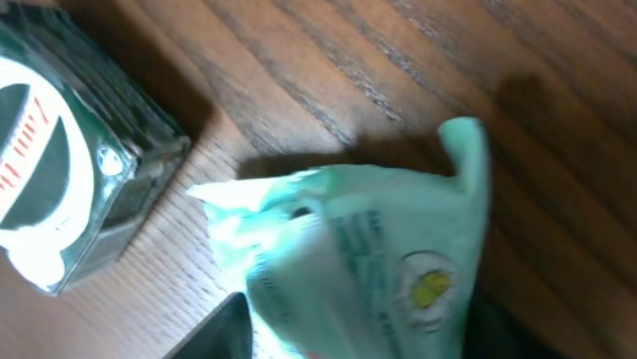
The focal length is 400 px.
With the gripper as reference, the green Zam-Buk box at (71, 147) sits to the left.
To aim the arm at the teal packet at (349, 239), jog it 2 millimeters to the right and 26 millimeters up.
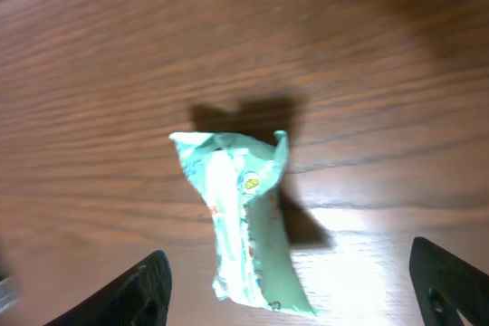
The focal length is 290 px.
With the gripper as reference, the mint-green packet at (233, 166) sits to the left.
